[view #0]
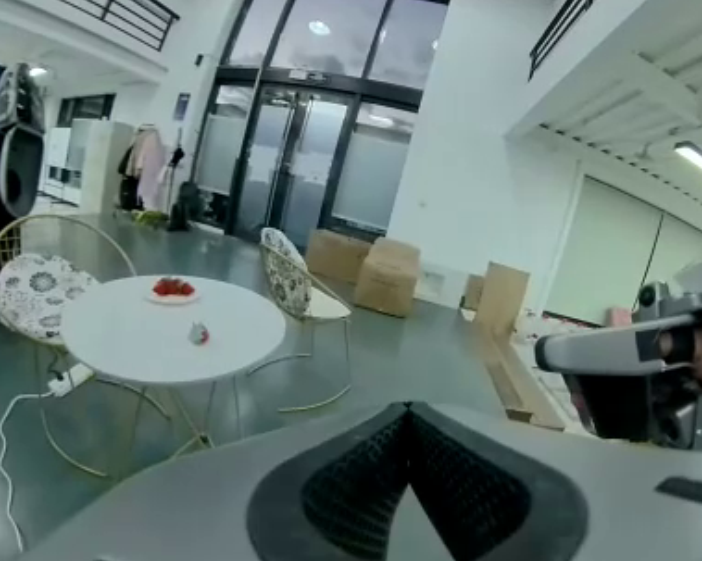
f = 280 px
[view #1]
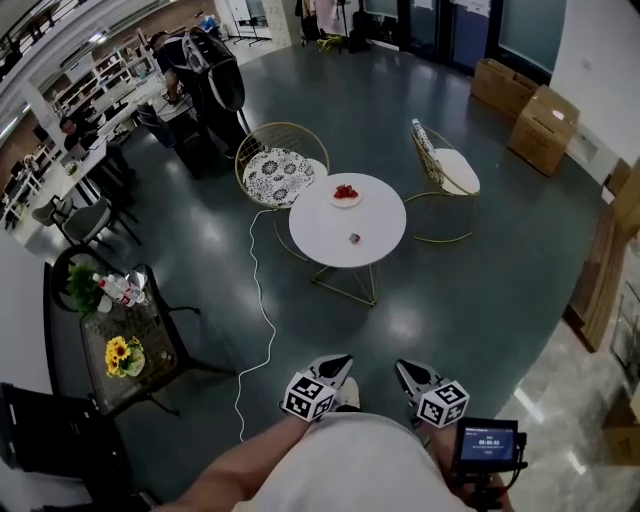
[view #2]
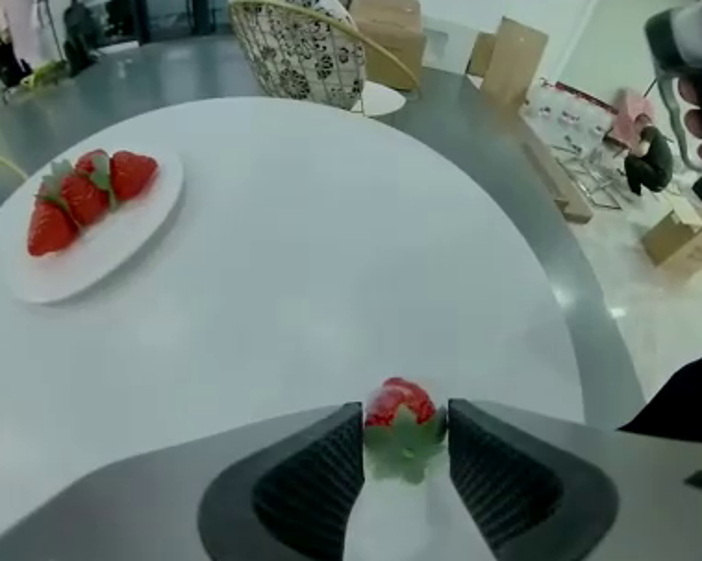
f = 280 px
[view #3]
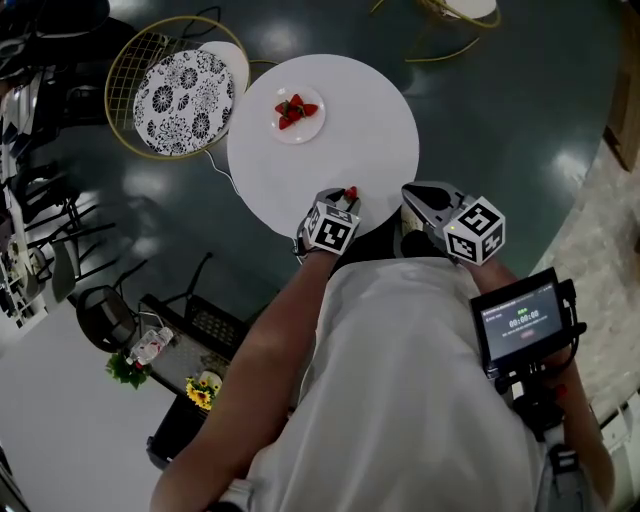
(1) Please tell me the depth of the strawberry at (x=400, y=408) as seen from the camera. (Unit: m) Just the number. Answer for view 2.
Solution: 0.11
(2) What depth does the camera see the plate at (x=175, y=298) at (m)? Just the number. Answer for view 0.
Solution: 0.66
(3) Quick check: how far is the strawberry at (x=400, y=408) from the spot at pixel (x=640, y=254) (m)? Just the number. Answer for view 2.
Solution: 2.71
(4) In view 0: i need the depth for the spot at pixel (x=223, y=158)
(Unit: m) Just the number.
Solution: 4.25
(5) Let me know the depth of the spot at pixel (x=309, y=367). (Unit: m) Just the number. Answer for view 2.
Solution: 0.13
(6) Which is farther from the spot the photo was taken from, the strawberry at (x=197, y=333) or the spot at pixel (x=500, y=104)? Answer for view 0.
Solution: spot at pixel (x=500, y=104)
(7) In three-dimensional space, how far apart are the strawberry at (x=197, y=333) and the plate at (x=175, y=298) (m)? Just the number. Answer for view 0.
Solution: 0.20
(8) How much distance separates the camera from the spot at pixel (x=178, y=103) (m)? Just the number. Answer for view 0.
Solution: 3.94
